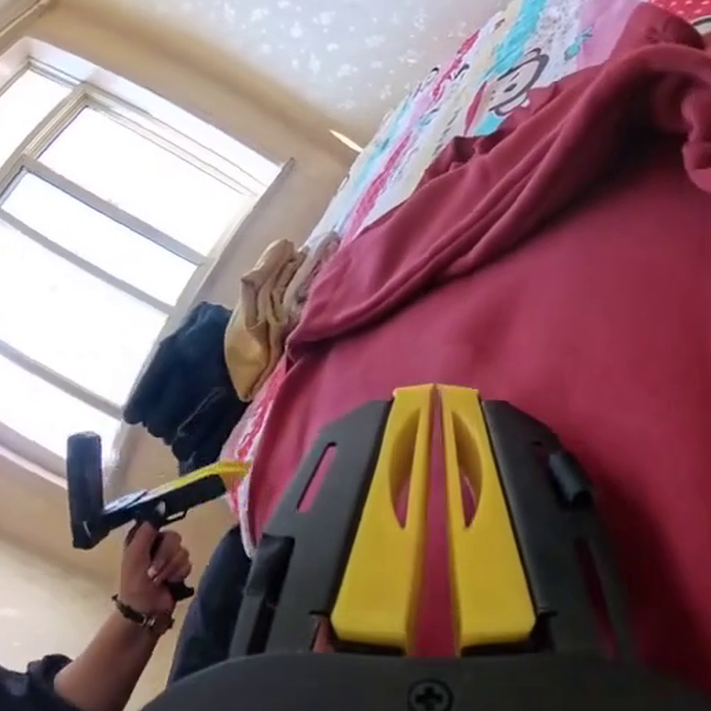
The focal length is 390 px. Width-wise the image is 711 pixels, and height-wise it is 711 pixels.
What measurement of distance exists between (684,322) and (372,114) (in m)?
1.910

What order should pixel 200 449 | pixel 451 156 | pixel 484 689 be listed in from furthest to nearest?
pixel 200 449, pixel 451 156, pixel 484 689

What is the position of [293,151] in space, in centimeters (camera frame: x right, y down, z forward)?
(-34.1, -102.0, 183.7)

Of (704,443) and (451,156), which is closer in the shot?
(704,443)

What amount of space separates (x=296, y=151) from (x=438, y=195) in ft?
5.947

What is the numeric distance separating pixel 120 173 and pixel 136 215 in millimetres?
266

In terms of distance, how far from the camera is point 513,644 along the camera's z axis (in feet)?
0.161

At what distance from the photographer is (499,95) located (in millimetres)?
445

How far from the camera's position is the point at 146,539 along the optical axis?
1.137ft

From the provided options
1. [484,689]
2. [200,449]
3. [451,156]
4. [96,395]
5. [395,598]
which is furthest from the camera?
[96,395]

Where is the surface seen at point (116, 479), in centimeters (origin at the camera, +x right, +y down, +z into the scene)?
(-103.6, 48.0, 144.9)

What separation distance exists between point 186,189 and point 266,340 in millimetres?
1553

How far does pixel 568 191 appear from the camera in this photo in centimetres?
17.8

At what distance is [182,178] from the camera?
5.964 feet

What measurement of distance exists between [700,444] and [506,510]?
6.0 centimetres

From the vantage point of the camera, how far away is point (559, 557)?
0.193ft

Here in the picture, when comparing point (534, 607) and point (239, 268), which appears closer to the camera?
point (534, 607)

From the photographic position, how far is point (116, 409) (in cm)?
154.7

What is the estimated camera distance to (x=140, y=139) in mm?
1746

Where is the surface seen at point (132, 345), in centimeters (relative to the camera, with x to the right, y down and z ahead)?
(-101.6, -6.5, 164.3)

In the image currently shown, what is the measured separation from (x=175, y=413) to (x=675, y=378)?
87.7 centimetres

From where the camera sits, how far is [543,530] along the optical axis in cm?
6.5
